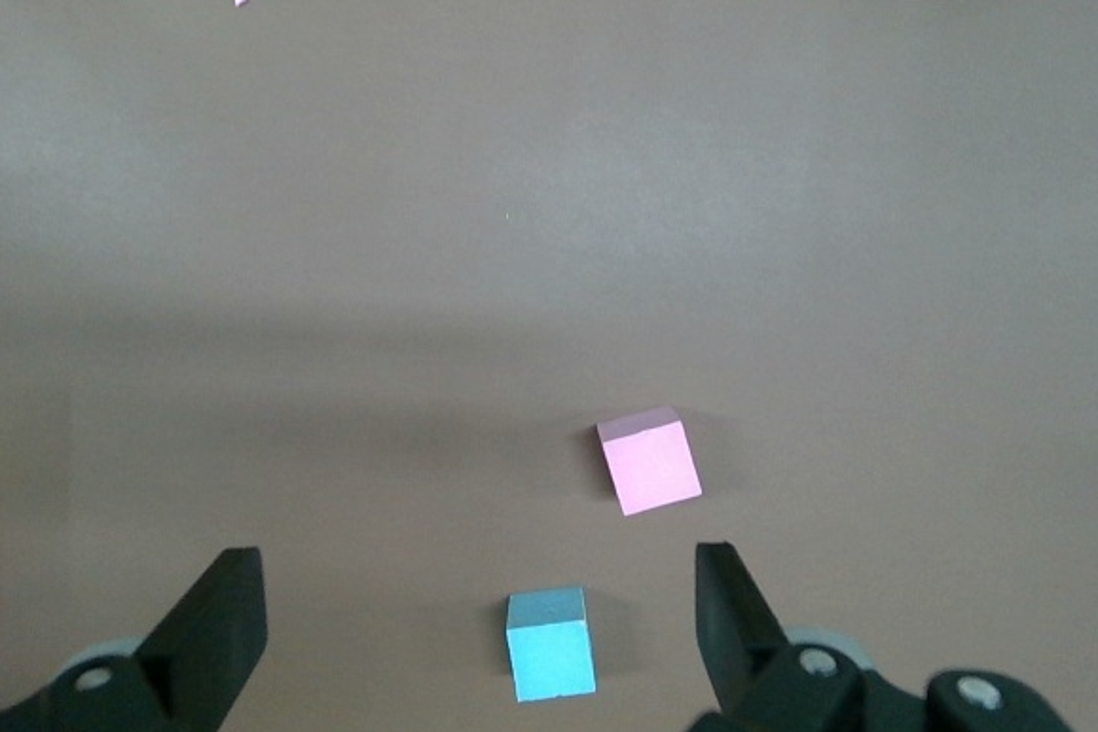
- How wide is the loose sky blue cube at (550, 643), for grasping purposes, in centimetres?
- Close to 6.2 centimetres.
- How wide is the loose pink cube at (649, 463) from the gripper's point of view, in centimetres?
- Just about 6.2 centimetres.
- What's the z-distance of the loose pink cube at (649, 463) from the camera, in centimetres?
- 55.0 centimetres, roughly.
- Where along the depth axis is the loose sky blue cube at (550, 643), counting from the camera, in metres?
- About 0.556 metres.
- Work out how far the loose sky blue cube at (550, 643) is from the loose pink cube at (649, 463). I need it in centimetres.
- They're about 15.7 centimetres apart.
